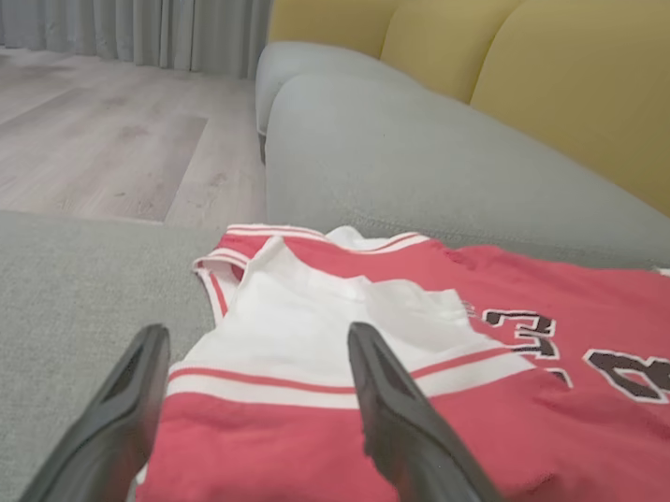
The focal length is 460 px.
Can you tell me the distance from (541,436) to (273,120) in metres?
1.227

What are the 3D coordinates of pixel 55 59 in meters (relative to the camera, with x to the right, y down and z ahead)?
(-1.791, -1.254, 2.801)

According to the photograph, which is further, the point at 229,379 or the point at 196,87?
the point at 196,87

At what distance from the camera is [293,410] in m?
0.160

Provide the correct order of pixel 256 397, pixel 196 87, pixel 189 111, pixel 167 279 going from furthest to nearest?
pixel 196 87, pixel 189 111, pixel 167 279, pixel 256 397

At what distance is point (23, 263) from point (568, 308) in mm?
338

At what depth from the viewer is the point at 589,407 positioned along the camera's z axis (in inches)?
7.95

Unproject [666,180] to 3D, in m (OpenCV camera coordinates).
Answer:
(0.531, -0.110, 0.837)

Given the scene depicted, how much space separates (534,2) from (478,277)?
4.386 feet

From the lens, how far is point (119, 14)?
3.004 meters

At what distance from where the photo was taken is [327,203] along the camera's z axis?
0.586 m

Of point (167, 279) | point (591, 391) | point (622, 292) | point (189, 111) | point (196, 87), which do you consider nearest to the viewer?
point (591, 391)

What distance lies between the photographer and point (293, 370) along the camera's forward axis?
18.0 cm

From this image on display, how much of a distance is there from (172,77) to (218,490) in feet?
10.362

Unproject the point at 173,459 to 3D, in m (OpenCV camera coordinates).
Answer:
(-0.051, 0.067, 0.134)

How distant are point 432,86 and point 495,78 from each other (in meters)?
0.373

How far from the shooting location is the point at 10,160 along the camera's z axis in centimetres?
126.4

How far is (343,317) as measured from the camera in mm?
221

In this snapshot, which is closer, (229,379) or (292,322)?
(229,379)

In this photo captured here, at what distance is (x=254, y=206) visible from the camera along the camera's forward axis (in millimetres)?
1332

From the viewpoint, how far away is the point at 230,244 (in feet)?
0.981

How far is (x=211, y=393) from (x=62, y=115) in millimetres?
2013
